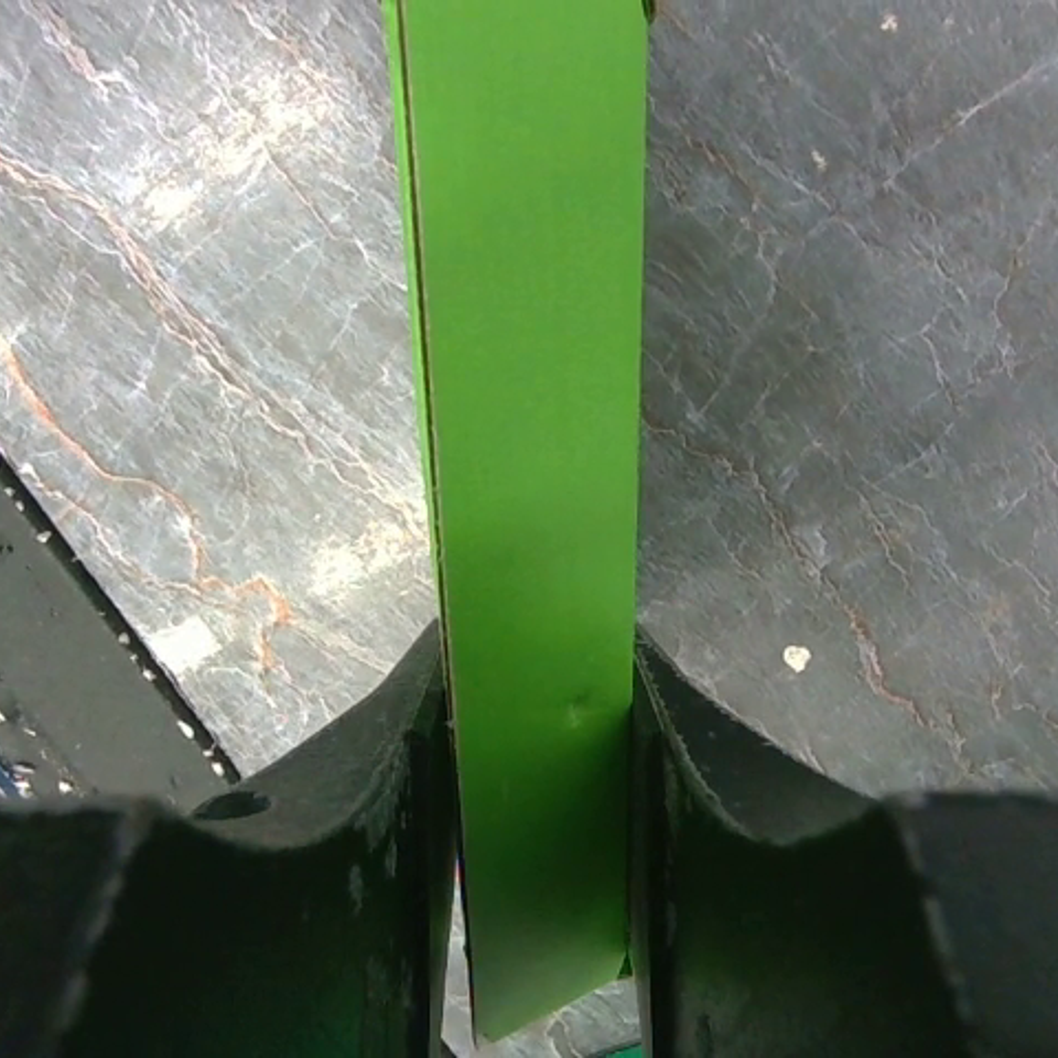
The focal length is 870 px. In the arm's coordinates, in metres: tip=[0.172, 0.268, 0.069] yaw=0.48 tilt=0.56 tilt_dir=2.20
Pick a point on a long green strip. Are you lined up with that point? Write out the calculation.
Long green strip: pixel (521, 93)
Spot straight below the gripper: (536, 635)
Gap right in the picture ≈ 0.003 m
Gap up in the picture ≈ 0.077 m
Picture right, in the arm's axes = (cos(yaw), sin(yaw)) = (cos(0.48), sin(0.48)) = (0.887, 0.462)
Picture up, in the arm's axes = (-sin(yaw), cos(yaw)) = (-0.462, 0.887)
Move = gap right × picture right + gap up × picture up = 0.003 × (0.887, 0.462) + 0.077 × (-0.462, 0.887) = (-0.033, 0.070) m
Goal = tip + move = (0.172, 0.268) + (-0.033, 0.070) = (0.139, 0.338) m
Length of the move = √((-0.033)² + 0.070²) = 0.077 m
Lined up (within 0.02 m)? 0.077 ≥ 0.02, so no
